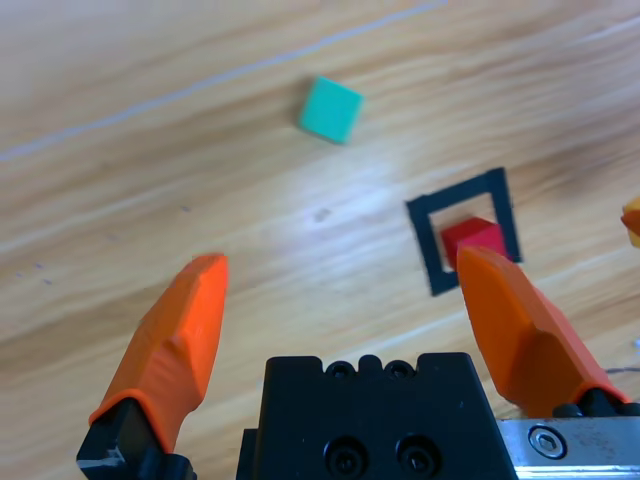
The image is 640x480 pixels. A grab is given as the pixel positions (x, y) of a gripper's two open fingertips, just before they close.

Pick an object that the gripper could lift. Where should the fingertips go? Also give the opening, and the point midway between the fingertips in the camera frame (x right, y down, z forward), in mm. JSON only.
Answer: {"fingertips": [[292, 99], [359, 128]], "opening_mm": 61, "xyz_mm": [6, -109, 332]}

